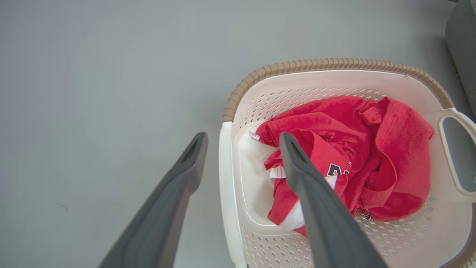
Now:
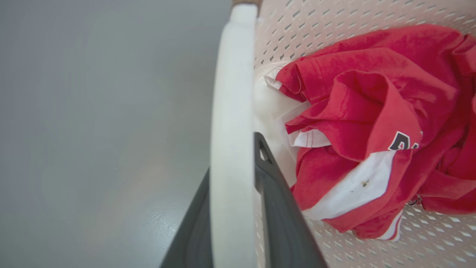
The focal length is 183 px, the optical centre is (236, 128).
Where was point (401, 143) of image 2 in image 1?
[335, 170]
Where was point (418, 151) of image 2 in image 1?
[353, 175]
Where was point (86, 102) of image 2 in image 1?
[127, 154]
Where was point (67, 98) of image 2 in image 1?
[114, 151]
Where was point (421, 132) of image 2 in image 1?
[350, 163]
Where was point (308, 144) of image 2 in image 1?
[279, 176]
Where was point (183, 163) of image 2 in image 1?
[193, 196]
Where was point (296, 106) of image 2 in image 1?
[271, 150]
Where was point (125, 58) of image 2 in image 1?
[155, 123]
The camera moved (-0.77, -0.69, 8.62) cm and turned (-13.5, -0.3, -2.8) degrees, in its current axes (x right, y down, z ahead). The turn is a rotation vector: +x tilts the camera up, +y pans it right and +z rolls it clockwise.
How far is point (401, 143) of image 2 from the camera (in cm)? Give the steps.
Match in image 1: (335, 170)
Lens distortion: too large to triangulate
Depth ≈ 12.9 cm
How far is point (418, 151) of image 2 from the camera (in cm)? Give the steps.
Match in image 1: (353, 175)
Lens distortion: too large to triangulate
Depth ≈ 14.7 cm
